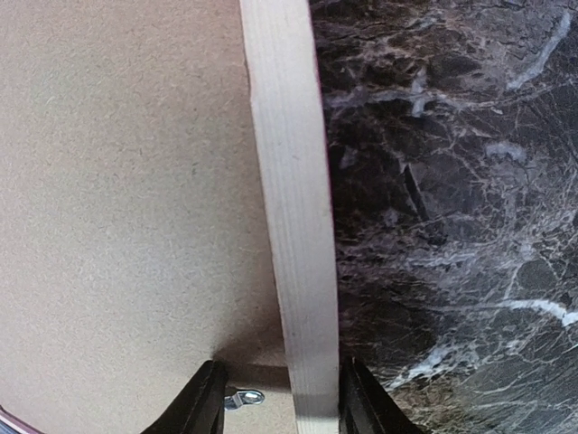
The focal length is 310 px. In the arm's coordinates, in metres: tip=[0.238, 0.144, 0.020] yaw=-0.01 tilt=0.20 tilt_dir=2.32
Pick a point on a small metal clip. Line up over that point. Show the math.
Small metal clip: pixel (241, 398)
Where the gripper would land: (283, 368)
Error right in the image ≈ -0.016 m
Error up in the image ≈ -0.019 m
Image right, in the arm's axes = (cos(yaw), sin(yaw)) = (cos(-0.01), sin(-0.01)) = (1.000, -0.010)
Image up, in the arm's axes = (-sin(yaw), cos(yaw)) = (0.010, 1.000)
Move = error right × image right + error up × image up = -0.016 × (1.000, -0.010) + (-0.019) × (0.010, 1.000) = (-0.016, -0.019) m
New position = tip + move = (0.238, 0.144) + (-0.016, -0.019) = (0.222, 0.125) m
Length of the move = √((-0.016)² + (-0.019)²) = 0.025 m
Lined up before the move (within 0.02 m)? 0.025 ≥ 0.02, so no
